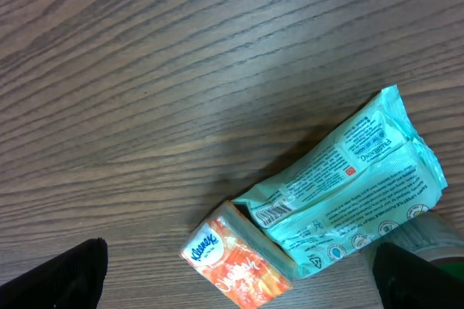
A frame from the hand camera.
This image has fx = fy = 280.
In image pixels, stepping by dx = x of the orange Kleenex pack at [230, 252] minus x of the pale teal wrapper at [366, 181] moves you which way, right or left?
Left.
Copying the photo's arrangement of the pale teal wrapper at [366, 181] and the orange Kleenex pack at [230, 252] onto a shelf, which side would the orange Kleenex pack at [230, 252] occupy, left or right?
Left.
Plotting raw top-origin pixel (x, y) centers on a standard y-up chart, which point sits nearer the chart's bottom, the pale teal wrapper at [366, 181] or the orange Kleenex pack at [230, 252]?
The pale teal wrapper.
